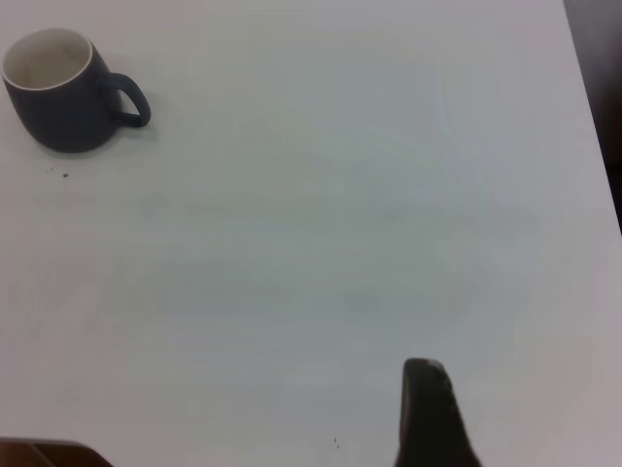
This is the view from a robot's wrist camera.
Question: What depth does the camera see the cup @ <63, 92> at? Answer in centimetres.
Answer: 52.2 cm

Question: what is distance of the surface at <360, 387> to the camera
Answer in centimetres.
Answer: 46.7 cm

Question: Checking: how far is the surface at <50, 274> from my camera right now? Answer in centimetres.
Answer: 52.1 cm

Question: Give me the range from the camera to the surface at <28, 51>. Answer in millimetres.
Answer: 552 mm

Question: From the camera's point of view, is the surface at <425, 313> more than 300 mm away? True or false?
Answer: true

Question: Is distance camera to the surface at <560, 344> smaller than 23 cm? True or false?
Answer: false

